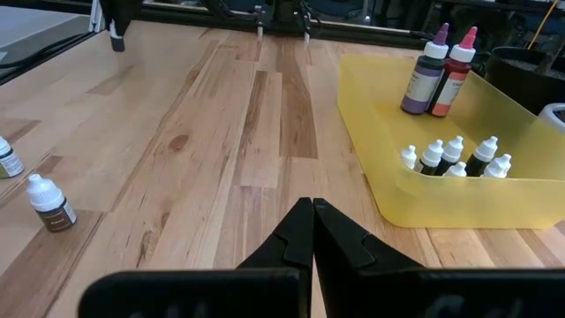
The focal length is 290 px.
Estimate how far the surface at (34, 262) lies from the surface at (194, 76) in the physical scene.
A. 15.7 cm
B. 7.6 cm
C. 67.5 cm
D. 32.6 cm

D

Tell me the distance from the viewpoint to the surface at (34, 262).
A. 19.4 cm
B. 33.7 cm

A

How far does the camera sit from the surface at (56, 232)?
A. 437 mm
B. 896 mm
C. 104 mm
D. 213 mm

D

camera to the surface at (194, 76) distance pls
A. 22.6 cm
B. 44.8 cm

B

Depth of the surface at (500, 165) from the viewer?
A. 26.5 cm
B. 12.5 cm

A

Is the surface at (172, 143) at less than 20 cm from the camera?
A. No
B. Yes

A

